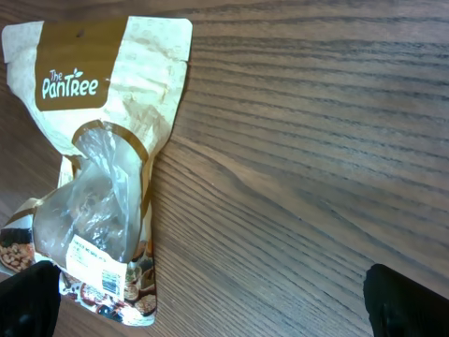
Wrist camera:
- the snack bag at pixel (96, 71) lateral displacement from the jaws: 8 cm to the left
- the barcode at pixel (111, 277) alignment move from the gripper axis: 8 cm to the left / 9 cm down
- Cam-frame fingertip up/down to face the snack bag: Up
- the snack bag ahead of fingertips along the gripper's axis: 13 cm
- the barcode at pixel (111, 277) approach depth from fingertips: 9 cm
